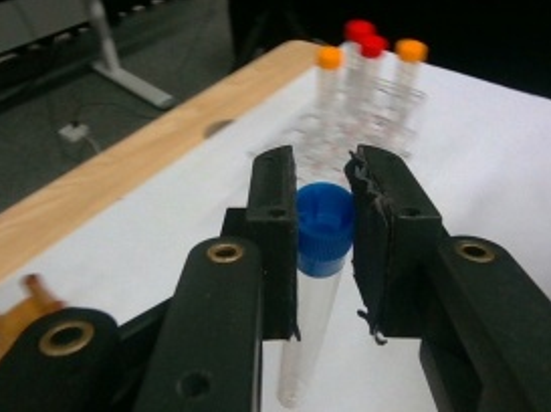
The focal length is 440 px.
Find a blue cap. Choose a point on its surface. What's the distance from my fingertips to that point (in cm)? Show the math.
Where the fingertips would meet: at (319, 199), depth: about 11.4 cm
Blue cap: at (325, 200), depth: about 9.2 cm
Forward = object depth - fingertip depth = 9.2 - 11.4 = -2.2 cm
Right of the fingertips: about -0.1 cm
Down from the fingertips: about -0.1 cm
Distance = sqrt(forward^2 + right^2 + down^2) = sqrt((-2.2)^2 + (-0.1)^2 + (-0.1)^2) = 2.2 cm
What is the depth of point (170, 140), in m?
0.50
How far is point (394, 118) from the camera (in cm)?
36.9
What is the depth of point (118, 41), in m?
2.10
